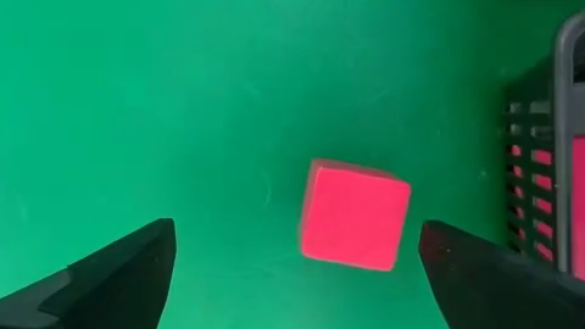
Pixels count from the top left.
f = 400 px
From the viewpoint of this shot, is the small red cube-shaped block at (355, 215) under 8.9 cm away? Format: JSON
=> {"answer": false}
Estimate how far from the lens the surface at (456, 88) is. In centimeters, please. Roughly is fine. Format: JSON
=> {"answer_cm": 15}
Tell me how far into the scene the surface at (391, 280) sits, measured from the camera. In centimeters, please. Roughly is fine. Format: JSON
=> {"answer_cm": 15}
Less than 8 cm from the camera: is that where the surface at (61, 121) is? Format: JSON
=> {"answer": false}
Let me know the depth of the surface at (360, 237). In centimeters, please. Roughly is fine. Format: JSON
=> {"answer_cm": 12}
